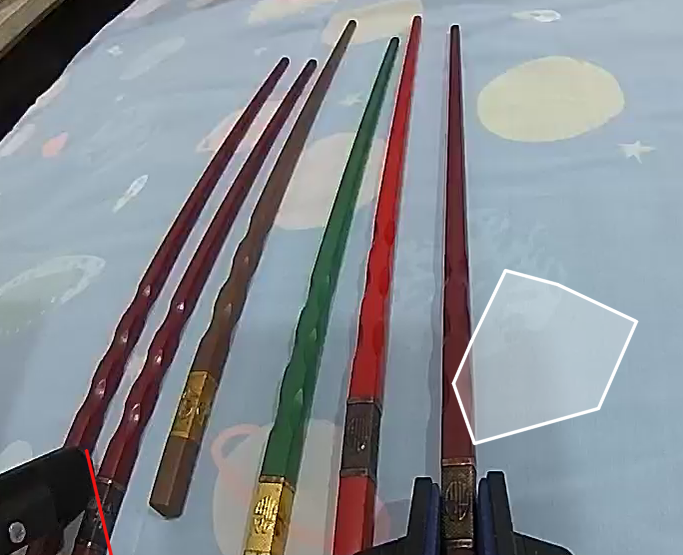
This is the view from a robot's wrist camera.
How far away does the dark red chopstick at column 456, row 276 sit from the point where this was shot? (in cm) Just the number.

16.2

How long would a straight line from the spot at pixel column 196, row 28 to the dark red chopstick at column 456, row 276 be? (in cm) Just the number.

29.7

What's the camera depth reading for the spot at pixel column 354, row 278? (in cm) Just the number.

17.5

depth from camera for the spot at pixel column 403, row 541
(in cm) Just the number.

9.6

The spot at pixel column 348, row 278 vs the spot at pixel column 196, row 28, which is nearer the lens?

spot at pixel column 348, row 278

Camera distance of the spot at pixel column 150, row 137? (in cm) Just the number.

28.3

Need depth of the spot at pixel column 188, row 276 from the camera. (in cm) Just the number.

19.7

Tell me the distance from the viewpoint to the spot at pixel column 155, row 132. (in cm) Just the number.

28.5

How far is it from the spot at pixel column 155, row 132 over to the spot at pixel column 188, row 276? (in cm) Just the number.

11.9

